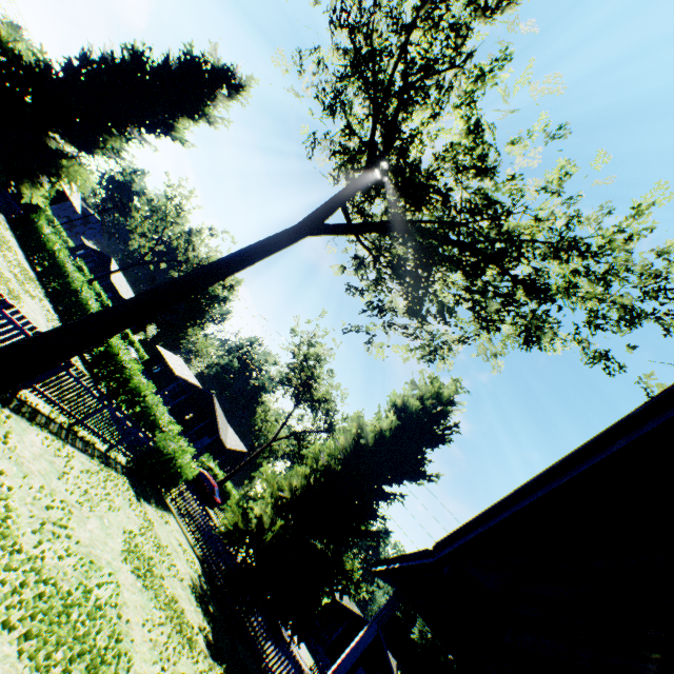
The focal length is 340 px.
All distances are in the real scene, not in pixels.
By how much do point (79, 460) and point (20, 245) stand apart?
22932 millimetres

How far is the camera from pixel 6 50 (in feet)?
62.1

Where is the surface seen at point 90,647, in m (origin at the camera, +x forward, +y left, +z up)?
(5.36, 3.93, -4.94)

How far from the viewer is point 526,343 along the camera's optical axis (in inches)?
413

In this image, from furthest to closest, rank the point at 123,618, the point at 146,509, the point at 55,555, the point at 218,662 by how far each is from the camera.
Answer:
the point at 146,509 → the point at 218,662 → the point at 123,618 → the point at 55,555

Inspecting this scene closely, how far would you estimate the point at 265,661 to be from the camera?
557 inches

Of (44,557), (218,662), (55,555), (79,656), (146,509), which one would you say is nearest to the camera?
(79,656)

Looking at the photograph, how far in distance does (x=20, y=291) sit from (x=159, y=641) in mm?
16258

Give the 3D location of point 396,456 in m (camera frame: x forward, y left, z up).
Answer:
(18.03, -3.18, -6.40)

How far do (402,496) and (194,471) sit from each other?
10730 mm

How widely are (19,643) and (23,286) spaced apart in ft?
60.2

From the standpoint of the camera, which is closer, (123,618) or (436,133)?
(123,618)

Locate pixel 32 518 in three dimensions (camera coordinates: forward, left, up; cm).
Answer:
(609, 551, -328)

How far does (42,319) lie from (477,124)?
20.7 meters

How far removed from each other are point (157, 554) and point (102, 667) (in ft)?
20.5

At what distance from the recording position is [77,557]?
665cm

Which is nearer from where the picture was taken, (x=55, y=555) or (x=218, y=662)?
(x=55, y=555)

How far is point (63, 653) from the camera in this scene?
4.85 m

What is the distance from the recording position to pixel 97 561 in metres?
7.25

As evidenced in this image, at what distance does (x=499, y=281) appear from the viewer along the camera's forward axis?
10.5 m

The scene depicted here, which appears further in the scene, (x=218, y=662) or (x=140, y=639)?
(x=218, y=662)

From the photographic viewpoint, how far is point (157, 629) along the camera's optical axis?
309 inches

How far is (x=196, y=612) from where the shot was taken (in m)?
10.9
